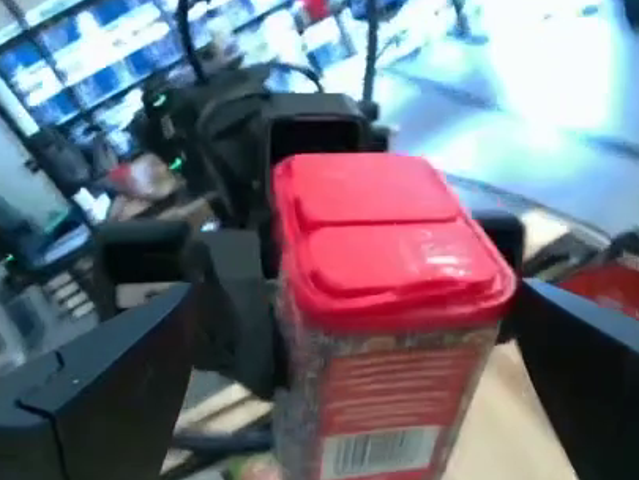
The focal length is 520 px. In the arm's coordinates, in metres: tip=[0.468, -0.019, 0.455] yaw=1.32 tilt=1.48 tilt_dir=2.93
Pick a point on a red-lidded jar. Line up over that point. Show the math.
Red-lidded jar: at (399, 280)
Going straight down, the gripper lands at: (367, 310)
Offset right in the image ≈ 0.009 m
Offset up in the image ≈ -0.003 m
Image right, in the arm's axes = (cos(yaw), sin(yaw)) = (cos(1.32), sin(1.32)) = (0.248, 0.969)
Image up, in the arm's axes = (-sin(yaw), cos(yaw)) = (-0.969, 0.248)
Move = offset right · image right + offset up · image up = 0.009 · (0.248, 0.969) + (-0.003) · (-0.969, 0.248) = (0.005, 0.008) m
Target = tip + move = (0.468, -0.019) + (0.005, 0.008) = (0.473, -0.011) m
Distance to move = √(0.005² + 0.008²) = 0.009 m
Lined up already (within 0.02 m)? 0.009 < 0.02, so yes
